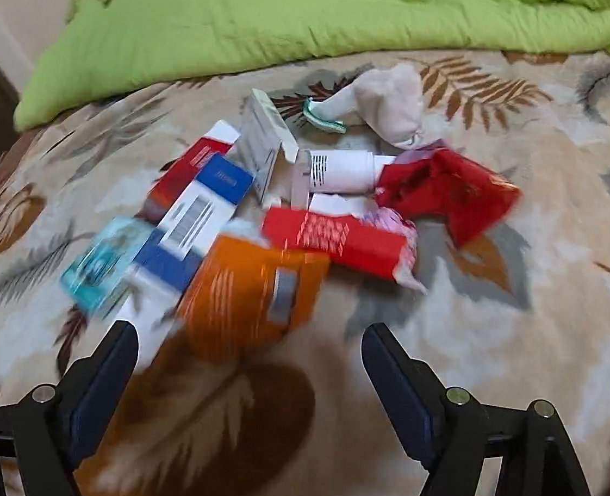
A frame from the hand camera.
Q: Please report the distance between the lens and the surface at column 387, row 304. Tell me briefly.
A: 17.9 cm from the camera.
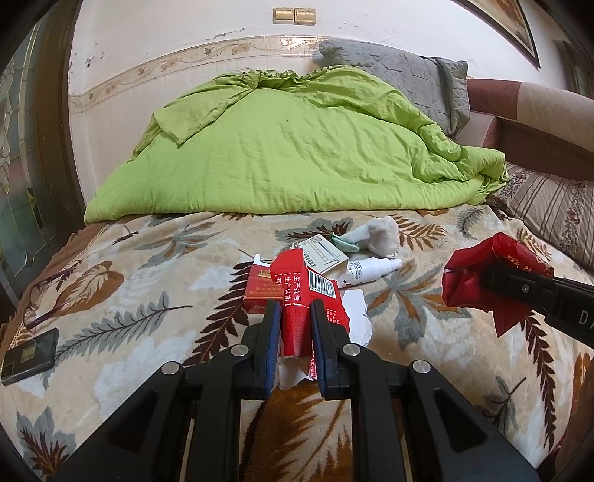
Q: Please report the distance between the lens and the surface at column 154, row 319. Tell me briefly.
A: 21.6 cm from the camera.
